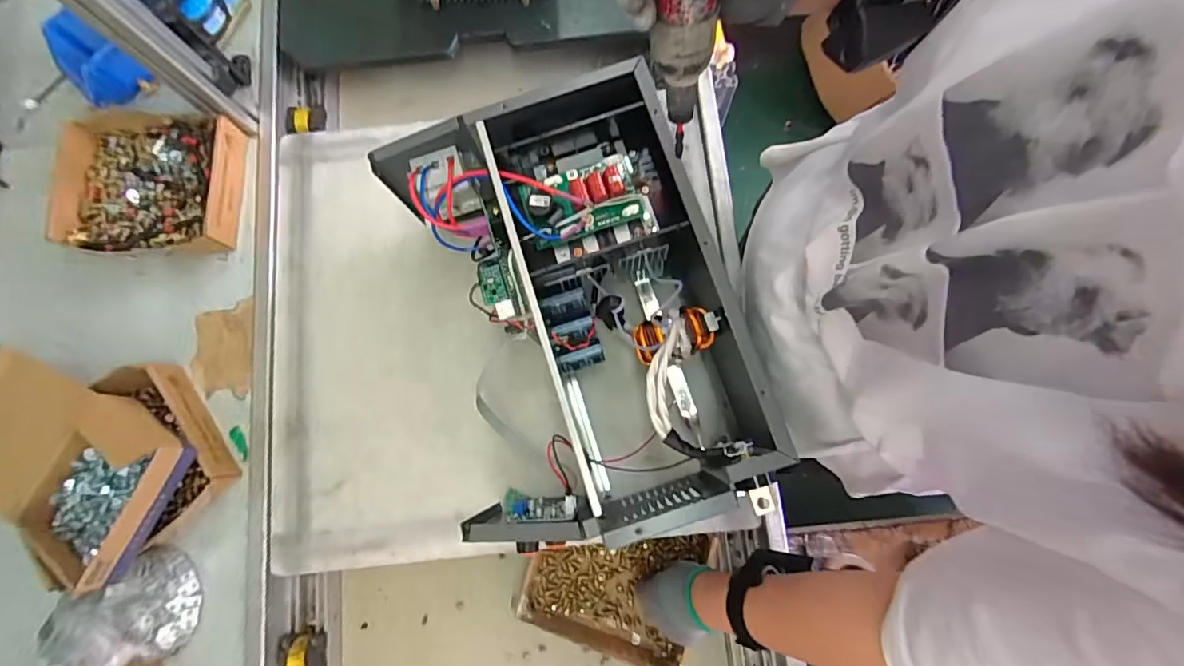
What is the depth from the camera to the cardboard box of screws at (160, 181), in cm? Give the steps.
Opposite edges: (50, 181), (245, 181)
Actual size parallel to the image plane ≈ 26.7 cm
Size in pixels = 245 − 50 = 195 px
Focal length ≈ 520 px
Depth = focal length × actual size / size in pixels = 520 × 26.7 / 195 = 71.2 cm
